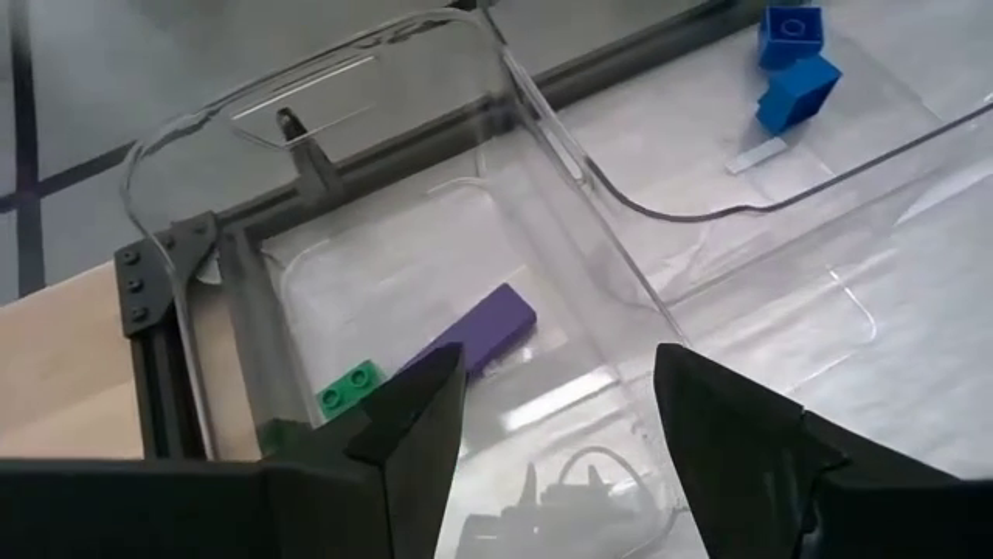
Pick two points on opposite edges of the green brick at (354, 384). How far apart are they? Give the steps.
Actual size ≈ 3.2 cm
Opposite edges: (322, 409), (378, 368)
Size in the image = √((378 - 322)² + (409 - 368)²) = 69 px
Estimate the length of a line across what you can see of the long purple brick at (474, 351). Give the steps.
Actual size ≈ 2.8 cm
Opposite edges: (453, 325), (487, 367)
Size in the image = √((487 - 453)² + (367 - 325)²) = 54 px
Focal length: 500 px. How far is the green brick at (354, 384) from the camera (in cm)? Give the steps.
Distance from the camera = focal length · actual size / size in the image = 500 · 3.2 / 69 = 23.2 cm
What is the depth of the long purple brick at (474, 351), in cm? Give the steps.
Distance from the camera = focal length · actual size / size in the image = 500 · 2.8 / 54 = 25.9 cm
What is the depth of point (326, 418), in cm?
24.2
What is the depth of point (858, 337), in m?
0.253
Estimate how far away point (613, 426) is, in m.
0.250
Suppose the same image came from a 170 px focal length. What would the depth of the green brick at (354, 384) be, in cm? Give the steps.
Distance from the camera = focal length · actual size / size in the image = 170 · 3.2 / 69 = 7.9 cm
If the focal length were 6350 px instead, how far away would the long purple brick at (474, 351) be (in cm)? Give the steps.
Distance from the camera = focal length · actual size / size in the image = 6350 · 2.8 / 54 = 329.3 cm
